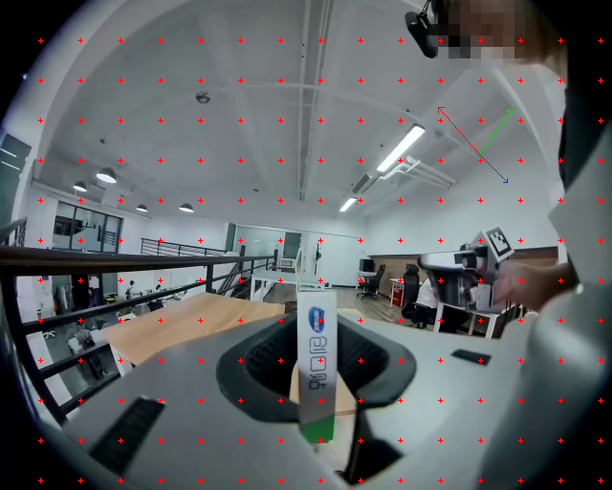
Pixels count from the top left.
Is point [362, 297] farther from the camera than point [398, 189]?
yes

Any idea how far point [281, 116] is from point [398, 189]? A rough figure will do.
roughly 342 centimetres

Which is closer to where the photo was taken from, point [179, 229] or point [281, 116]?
point [281, 116]

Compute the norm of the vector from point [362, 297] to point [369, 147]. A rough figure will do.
roughly 409 centimetres

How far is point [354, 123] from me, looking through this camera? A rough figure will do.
roughly 204 centimetres

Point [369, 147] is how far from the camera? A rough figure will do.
roughly 254 centimetres

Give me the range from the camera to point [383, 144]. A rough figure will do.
roughly 233 centimetres

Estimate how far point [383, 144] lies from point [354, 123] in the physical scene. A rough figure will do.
roughly 76 centimetres

